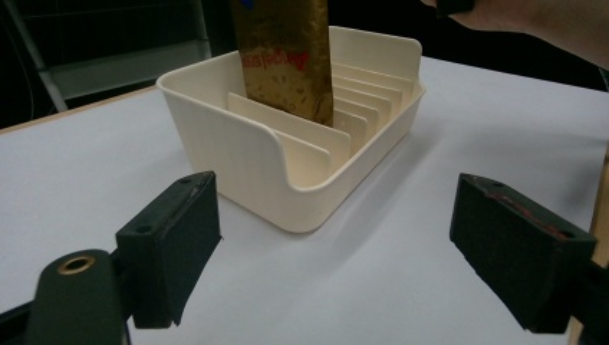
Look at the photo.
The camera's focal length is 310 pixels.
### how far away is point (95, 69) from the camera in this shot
About 143.9 cm.

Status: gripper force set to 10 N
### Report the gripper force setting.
The gripper force is set to 10 N.

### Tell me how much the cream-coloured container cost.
Can't tell from the photo.

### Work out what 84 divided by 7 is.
84 divided by 7 is 12.

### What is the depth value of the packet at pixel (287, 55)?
About 23.8 cm.

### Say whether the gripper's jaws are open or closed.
The gripper's jaws are open, with a wide gap between them.

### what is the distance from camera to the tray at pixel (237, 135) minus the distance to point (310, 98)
About -5.2 cm.

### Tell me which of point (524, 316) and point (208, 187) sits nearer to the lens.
Point (524, 316).

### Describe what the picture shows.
A shiny gold packet with red lettering stands in a cream divided tray on a white table, with dark gripper jaws in the foreground and part of a person's arm at the upper right.

